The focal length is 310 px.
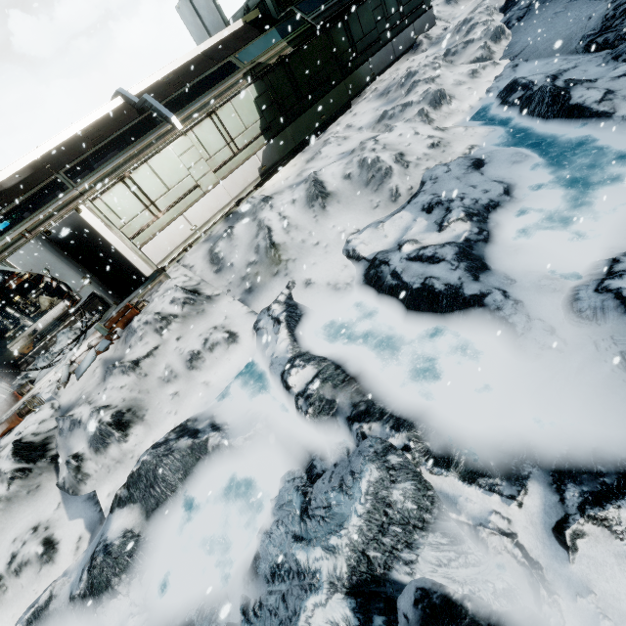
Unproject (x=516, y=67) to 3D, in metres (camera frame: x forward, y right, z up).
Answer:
(10.48, 6.83, 8.21)

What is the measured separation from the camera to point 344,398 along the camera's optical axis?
4.91 meters

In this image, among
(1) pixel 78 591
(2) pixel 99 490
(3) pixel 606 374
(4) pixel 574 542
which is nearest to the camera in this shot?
(4) pixel 574 542

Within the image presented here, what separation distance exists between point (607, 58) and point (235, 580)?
1379cm

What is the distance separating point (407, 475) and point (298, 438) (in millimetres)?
1938

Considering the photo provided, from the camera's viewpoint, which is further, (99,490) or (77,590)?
(99,490)

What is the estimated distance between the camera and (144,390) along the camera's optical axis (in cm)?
703

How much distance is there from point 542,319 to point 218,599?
5726mm

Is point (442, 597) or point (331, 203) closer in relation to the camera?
point (442, 597)

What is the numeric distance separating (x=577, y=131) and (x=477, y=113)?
404cm

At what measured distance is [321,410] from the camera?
4.98m

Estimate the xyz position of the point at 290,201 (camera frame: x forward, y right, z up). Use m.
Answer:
(9.39, -0.69, 3.33)

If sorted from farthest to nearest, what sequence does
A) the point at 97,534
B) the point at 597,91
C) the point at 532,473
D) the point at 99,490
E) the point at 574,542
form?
the point at 597,91 → the point at 99,490 → the point at 97,534 → the point at 532,473 → the point at 574,542

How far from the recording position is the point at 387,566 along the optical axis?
3.23m

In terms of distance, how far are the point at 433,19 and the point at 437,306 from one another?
59.7 feet

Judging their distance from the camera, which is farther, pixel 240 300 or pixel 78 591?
pixel 240 300

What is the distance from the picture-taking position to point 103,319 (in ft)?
31.3

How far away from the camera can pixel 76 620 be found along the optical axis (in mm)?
4762

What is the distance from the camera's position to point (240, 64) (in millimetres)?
11344

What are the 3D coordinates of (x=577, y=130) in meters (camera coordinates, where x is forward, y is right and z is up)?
(6.98, 5.90, 4.07)

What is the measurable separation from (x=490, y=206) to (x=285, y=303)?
4772 mm

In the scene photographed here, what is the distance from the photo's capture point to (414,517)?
11.2 feet

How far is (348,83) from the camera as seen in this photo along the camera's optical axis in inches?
528
